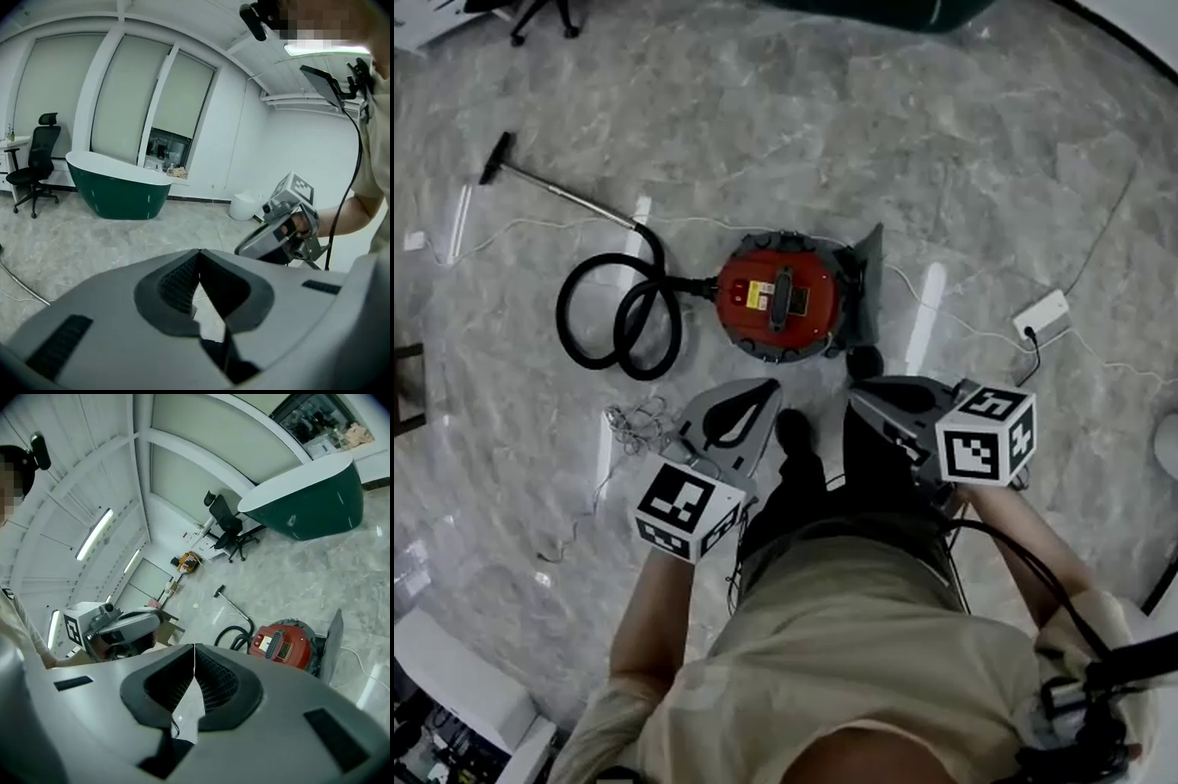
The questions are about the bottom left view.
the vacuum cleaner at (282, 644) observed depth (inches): 13.7
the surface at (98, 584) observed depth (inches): 137.8
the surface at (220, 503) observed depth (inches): 66.3
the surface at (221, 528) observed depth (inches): 86.7
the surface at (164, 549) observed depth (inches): 226.6
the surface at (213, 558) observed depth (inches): 131.6
